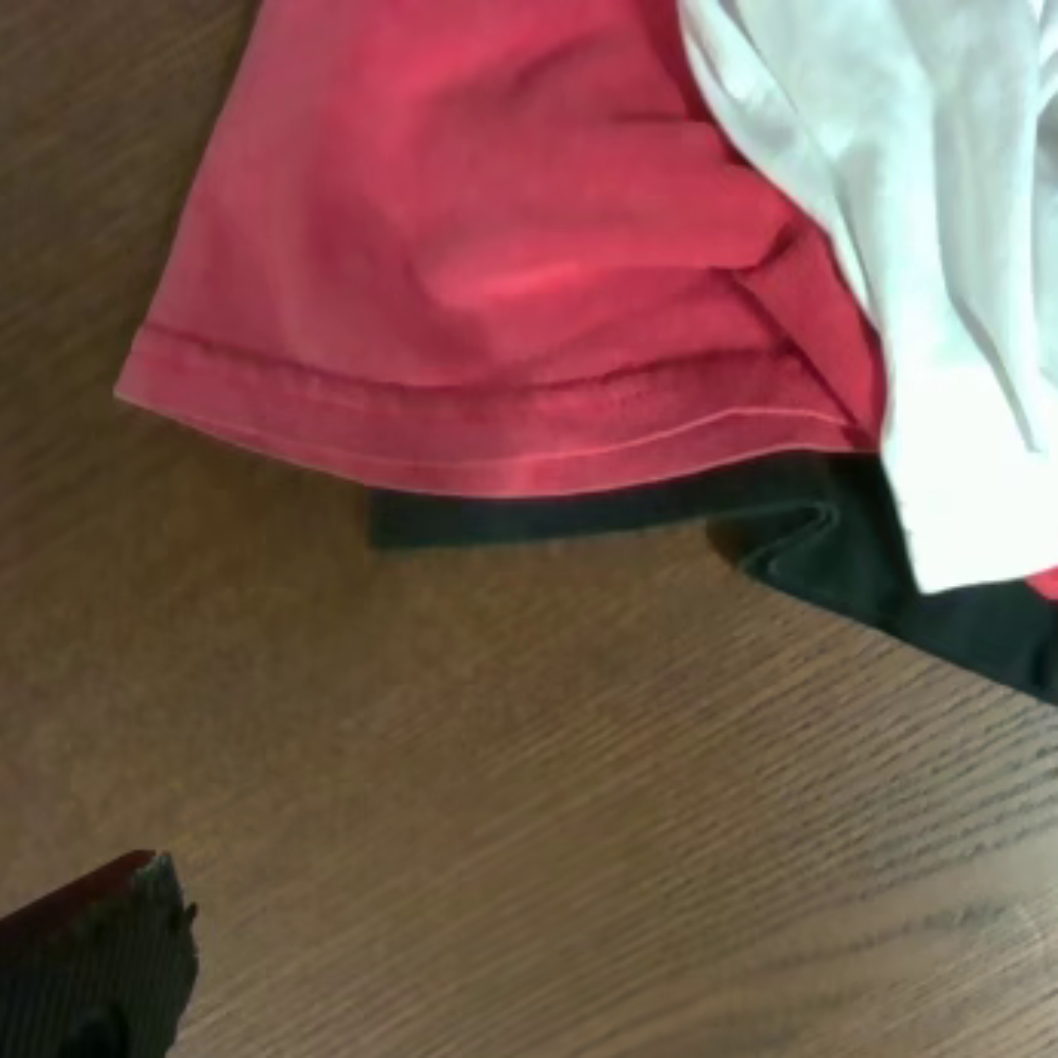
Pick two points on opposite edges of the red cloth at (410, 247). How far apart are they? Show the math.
True span ~ 13.0 cm
Endpoints: (175, 247), (827, 247)
Apparent span = 827 - 175 = 652 px
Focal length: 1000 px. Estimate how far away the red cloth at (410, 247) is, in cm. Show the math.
Distance = focal length * true span / apparent span = 1000 * 13.0 / 652 = 19.9 cm
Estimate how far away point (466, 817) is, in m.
0.209
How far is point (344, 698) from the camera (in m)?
0.208
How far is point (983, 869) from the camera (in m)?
0.210
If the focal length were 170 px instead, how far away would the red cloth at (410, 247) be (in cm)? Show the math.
Distance = focal length * true span / apparent span = 170 * 13.0 / 652 = 3.4 cm
